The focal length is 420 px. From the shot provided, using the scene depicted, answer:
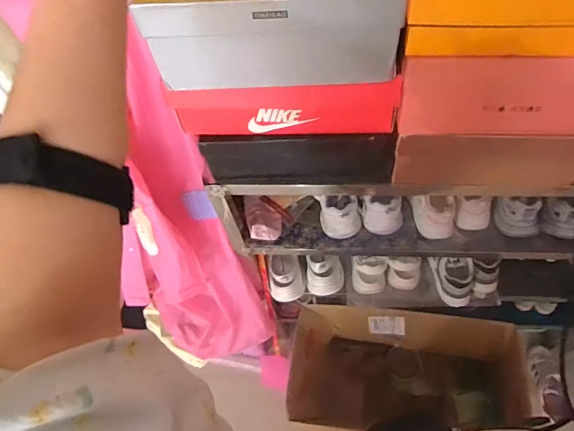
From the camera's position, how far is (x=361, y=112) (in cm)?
59.5

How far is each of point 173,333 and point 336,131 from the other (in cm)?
78.6

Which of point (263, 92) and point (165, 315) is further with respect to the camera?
point (165, 315)

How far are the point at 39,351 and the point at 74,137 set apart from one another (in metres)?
0.102

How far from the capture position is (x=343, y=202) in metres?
0.869

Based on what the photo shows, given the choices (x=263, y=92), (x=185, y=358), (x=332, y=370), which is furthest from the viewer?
(x=332, y=370)

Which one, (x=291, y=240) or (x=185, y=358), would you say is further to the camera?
(x=185, y=358)

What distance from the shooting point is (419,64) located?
486 millimetres

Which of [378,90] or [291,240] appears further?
[291,240]

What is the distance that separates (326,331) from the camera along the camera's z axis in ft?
3.926

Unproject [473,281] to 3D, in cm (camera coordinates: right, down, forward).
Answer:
(46.4, 16.3, 100.8)

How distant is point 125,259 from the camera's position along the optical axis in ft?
3.528

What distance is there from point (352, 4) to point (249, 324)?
853 millimetres

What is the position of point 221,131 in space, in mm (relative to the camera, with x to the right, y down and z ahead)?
(-100, -131, 649)

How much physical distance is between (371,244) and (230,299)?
39.2 cm

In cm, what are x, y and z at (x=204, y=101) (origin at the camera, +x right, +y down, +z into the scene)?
(-11.7, -16.5, 60.1)

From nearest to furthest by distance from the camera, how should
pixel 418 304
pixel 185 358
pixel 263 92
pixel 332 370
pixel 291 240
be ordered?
pixel 263 92
pixel 291 240
pixel 418 304
pixel 185 358
pixel 332 370

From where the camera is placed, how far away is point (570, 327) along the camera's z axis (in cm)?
119.5

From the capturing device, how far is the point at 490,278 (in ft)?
3.262

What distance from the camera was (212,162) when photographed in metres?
0.710

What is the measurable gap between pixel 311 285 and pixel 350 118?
555 mm

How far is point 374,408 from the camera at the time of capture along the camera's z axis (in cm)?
127.0

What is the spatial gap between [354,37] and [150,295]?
0.930 m
